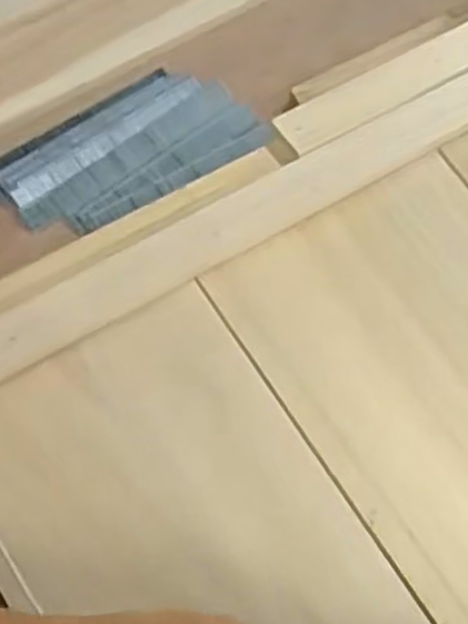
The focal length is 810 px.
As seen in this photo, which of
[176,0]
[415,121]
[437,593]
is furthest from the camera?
[176,0]

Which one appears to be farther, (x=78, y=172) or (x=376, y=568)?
(x=78, y=172)

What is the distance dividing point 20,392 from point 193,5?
25.6 centimetres

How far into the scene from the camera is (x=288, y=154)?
449mm

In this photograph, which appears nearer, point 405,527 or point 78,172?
point 405,527

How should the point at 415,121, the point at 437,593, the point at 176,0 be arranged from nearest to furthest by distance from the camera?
the point at 437,593
the point at 415,121
the point at 176,0

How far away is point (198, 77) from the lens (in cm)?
49.5

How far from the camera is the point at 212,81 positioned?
0.493 meters

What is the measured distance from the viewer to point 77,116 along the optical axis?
0.486m

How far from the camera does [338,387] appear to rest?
39.3cm

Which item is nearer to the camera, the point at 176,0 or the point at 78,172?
the point at 78,172

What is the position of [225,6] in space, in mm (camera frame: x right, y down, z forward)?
(-2, -174, 518)

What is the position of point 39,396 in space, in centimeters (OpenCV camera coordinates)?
(-9.2, 4.2, 39.7)

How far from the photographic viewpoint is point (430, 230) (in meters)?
0.434

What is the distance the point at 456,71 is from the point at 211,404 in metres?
0.234

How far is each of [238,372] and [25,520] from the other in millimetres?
119

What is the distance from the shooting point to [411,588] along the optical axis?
34.1 centimetres

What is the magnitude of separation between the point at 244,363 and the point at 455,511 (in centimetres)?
12.4

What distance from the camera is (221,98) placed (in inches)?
19.21

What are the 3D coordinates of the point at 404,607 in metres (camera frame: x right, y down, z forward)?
(0.074, 0.129, 0.334)

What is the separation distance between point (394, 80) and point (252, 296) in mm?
150

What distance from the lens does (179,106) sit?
48.4 cm

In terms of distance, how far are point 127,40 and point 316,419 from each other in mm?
252
